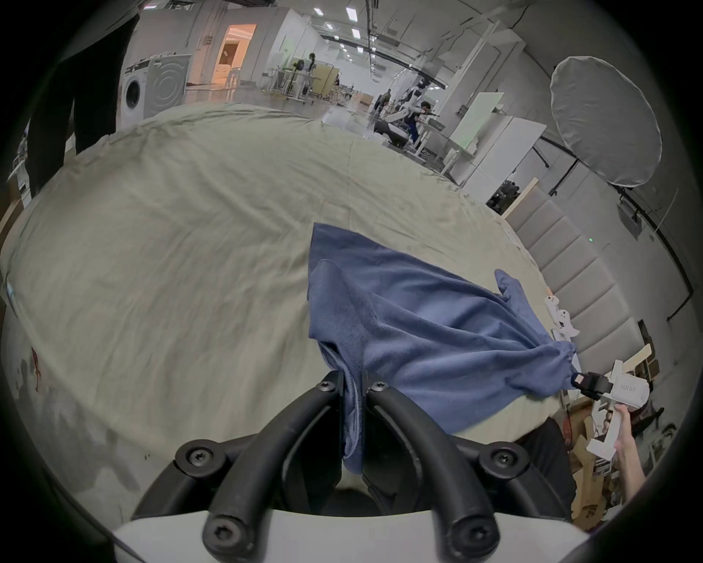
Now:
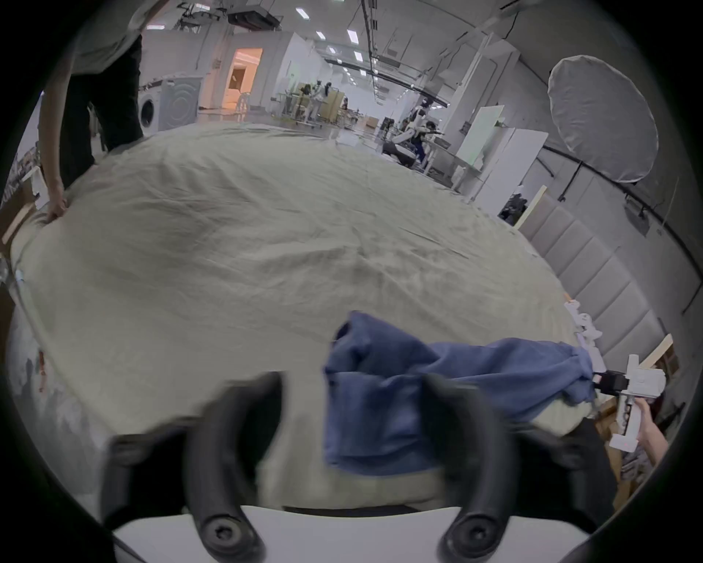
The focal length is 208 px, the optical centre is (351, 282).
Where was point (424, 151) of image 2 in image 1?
[418, 131]
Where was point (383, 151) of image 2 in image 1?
[375, 129]
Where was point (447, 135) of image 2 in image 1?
[442, 117]
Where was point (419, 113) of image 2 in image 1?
[414, 94]
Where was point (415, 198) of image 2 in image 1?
[396, 187]
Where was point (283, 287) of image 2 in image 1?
[250, 293]
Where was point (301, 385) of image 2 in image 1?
[264, 385]
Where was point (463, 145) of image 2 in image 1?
[458, 128]
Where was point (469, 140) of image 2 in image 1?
[464, 124]
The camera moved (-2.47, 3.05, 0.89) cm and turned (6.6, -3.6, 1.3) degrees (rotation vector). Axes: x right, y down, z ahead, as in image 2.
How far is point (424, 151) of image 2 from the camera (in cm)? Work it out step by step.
In image 1: (418, 131)
Lens distortion: too large to triangulate
Estimated depth ≈ 409.4 cm
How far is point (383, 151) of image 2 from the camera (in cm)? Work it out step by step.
In image 1: (375, 129)
Lens distortion: too large to triangulate
Estimated depth ≈ 354.7 cm
